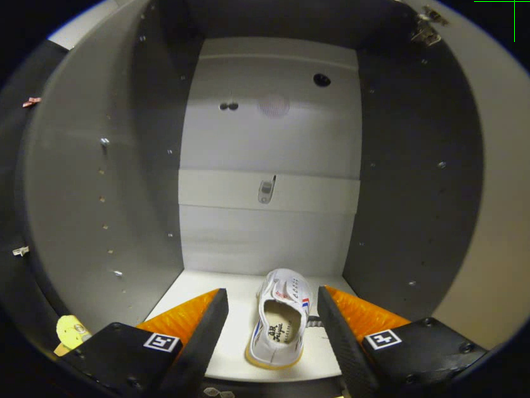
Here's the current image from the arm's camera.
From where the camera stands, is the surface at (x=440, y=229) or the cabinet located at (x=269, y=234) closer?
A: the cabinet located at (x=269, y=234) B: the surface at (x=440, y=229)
B
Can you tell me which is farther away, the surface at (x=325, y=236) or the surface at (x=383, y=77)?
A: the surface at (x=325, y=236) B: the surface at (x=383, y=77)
A
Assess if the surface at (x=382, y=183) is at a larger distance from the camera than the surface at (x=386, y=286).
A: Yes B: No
A
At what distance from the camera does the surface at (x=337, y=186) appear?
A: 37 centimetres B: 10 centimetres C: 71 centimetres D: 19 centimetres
A
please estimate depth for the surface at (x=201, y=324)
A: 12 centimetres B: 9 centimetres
B
